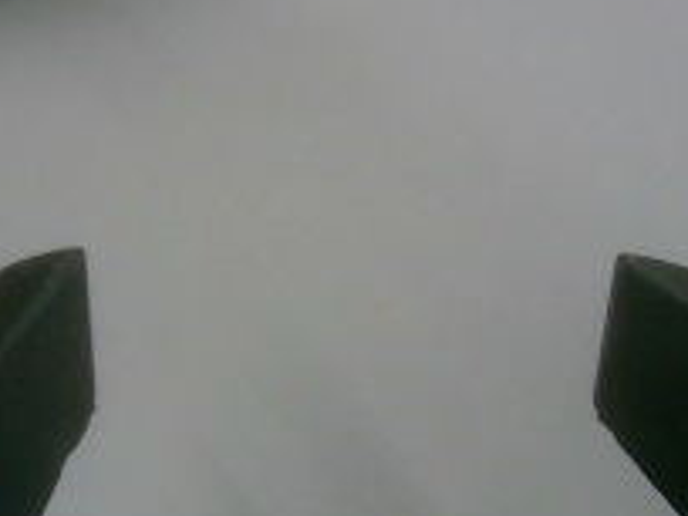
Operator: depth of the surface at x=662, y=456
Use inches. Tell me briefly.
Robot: From the viewpoint of this photo, the surface at x=662, y=456 is 3.5 inches away.
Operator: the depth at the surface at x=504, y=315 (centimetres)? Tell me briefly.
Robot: Measured from the camera, the surface at x=504, y=315 is 24.0 centimetres away.
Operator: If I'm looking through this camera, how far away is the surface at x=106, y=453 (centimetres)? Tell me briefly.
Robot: The distance from the camera to the surface at x=106, y=453 is 20.2 centimetres.
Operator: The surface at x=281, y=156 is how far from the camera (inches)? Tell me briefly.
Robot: From where the picture was taken, the surface at x=281, y=156 is about 11.2 inches away.
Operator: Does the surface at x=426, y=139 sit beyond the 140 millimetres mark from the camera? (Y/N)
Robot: Y
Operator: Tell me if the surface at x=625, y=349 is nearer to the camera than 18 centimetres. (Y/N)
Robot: Y
